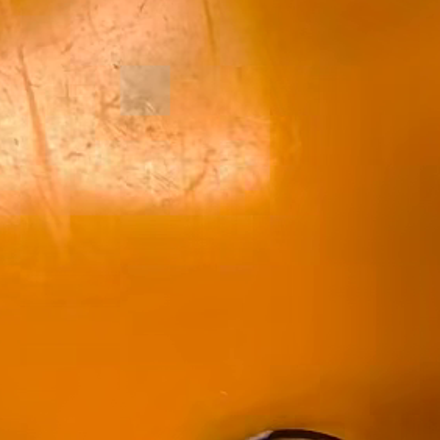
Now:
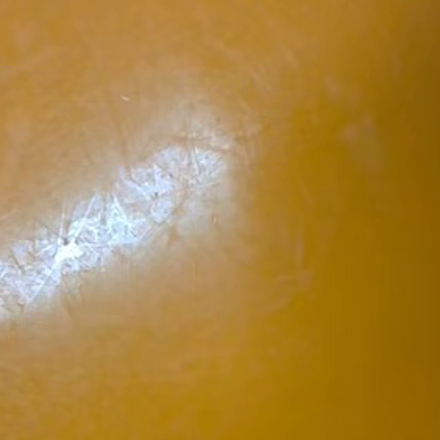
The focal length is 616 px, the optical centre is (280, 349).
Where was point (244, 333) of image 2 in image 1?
[243, 291]
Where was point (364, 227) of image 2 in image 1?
[306, 269]
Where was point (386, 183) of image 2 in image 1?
[320, 256]
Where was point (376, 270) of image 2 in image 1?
[304, 288]
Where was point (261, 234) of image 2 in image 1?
[265, 256]
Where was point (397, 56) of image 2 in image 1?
[342, 213]
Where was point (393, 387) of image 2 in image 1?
[293, 336]
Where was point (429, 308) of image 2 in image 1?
[319, 310]
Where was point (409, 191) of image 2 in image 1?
[328, 263]
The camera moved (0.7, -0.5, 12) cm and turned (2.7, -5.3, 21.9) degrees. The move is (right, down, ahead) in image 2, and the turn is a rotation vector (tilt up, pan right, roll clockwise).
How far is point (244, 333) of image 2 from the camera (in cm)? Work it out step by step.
Same point in image 1: (243, 291)
Lens distortion: small
With the camera's turn undone = (243, 291) rotated by (-2.7, 5.3, -21.9) degrees = (285, 327)
Shift in x = 285 − 244 = 41 px
Pixels from centre = 285 − 280 = 5 px
Depth = (focal length × move right − pixels from centre × move ahead) ÷ shift = (616 × 0.7 − 5 × 12) ÷ 41 = (431.2 − 60) ÷ 41 = 371.2 ÷ 41 = 9.1 cm
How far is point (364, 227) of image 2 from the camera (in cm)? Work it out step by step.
Same point in image 1: (306, 269)
Lens distortion: small
With the camera's turn undone = (306, 269) rotated by (-2.7, 5.3, -21.9) degrees = (335, 283)
Shift in y = 283 − 227 = 56 px
Pixels from centre = 283 − 349 = -66 px
Depth = (focal length × move down − pixels from centre × move ahead) ÷ shift = (616 × (-0.5) − (-66) × 12) ÷ 56 = (-308 − (-792)) ÷ 56 = 484 ÷ 56 = 8.6 cm
